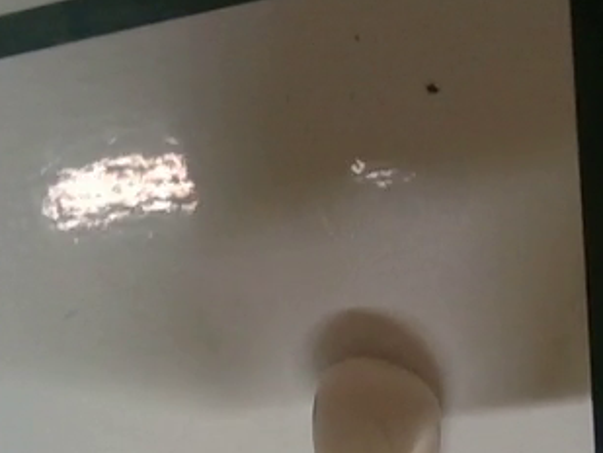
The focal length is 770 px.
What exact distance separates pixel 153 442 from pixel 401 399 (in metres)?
0.040

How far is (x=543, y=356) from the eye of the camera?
0.094 metres

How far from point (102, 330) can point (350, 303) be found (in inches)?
1.29

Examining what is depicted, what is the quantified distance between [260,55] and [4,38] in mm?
25

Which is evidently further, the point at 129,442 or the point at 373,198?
the point at 129,442

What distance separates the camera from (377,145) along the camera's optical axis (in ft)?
0.265

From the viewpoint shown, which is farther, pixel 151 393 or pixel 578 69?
pixel 151 393

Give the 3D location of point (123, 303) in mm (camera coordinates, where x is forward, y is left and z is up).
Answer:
(97, 22, -10)

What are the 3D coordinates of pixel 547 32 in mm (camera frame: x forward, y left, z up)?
(72, -23, 18)

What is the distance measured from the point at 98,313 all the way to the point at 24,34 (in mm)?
36

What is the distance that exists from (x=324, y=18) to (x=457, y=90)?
0.048 feet

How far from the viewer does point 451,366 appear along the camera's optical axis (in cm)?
9.7

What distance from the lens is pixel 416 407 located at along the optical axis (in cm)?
9.4

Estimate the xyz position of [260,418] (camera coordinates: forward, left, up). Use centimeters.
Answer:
(10.7, 0.6, -2.7)

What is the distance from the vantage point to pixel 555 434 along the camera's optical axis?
102mm

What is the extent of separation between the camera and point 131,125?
0.272 feet

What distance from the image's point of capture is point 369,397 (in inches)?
3.68

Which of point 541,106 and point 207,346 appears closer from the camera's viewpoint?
point 541,106

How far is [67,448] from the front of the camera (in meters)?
0.116

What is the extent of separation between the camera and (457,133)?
7.9 cm

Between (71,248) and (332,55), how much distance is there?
1.57 inches
